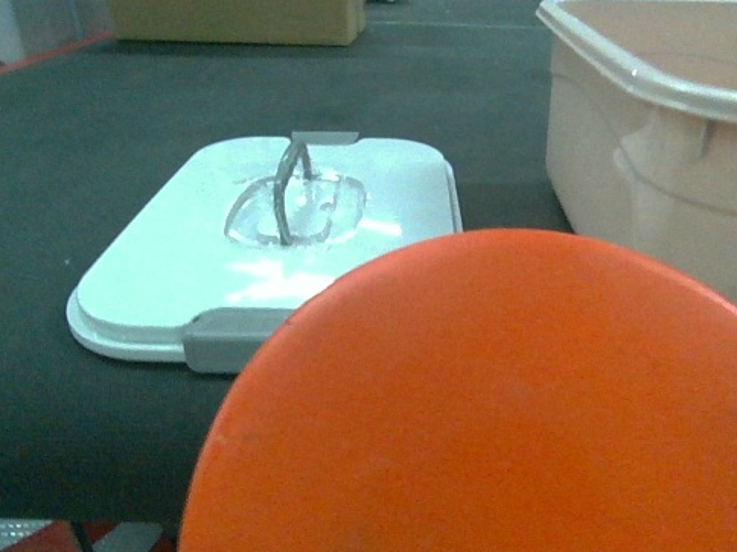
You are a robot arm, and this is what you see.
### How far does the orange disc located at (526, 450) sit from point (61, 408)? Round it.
Straight line: 31 cm.

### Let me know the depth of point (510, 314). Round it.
Estimated at 7 cm.

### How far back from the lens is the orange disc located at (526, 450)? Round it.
Depth: 7 cm.

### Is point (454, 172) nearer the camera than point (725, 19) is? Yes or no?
no

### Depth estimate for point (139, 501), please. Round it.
Point (139, 501) sits about 31 cm away.

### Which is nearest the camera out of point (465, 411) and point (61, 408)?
Going with point (465, 411).

